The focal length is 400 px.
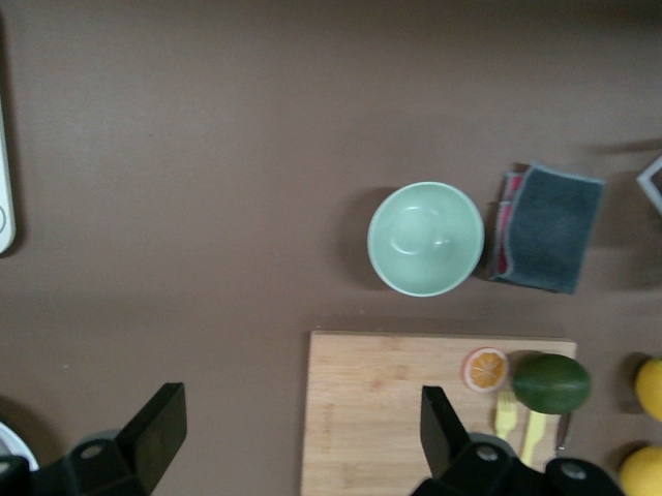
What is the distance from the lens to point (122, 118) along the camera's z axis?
418 mm

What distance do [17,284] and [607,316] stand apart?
706 millimetres

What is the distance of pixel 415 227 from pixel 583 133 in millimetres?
232

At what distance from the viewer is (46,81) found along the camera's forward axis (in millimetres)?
406

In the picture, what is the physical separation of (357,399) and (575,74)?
45.5 centimetres

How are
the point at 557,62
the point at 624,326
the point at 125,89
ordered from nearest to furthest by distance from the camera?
the point at 125,89 → the point at 557,62 → the point at 624,326

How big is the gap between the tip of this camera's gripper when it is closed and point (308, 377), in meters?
0.32

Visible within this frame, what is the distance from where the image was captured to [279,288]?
0.46 metres

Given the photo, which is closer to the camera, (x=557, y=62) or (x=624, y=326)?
(x=557, y=62)

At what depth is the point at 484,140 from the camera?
456 mm

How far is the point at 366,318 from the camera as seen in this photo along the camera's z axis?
0.48 m

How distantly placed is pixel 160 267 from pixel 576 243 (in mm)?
482

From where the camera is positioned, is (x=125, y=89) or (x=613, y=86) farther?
(x=613, y=86)

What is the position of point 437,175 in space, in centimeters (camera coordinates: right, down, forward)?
(11.8, -8.5, 45.8)

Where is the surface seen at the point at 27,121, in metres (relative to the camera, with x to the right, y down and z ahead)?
(-0.317, -0.133, 0.411)

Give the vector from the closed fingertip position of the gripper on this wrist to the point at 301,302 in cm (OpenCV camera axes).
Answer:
(-2.7, 0.2, 30.5)

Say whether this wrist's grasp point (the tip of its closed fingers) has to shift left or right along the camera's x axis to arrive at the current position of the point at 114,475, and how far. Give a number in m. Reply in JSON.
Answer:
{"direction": "left", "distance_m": 0.042}

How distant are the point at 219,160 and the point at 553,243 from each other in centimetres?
39.2

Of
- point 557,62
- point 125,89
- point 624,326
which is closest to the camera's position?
point 125,89

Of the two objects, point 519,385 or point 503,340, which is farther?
point 503,340

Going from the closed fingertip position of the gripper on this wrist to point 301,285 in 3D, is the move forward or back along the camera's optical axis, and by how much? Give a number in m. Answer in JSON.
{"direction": "forward", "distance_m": 0.302}

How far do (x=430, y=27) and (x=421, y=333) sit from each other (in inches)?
13.72

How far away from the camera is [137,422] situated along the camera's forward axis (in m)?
0.12

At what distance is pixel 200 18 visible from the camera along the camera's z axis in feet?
1.34

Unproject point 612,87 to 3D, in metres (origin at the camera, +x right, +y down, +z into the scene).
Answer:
(0.324, -0.189, 0.460)

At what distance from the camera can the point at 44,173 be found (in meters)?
0.42

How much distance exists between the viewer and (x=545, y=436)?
0.51 metres
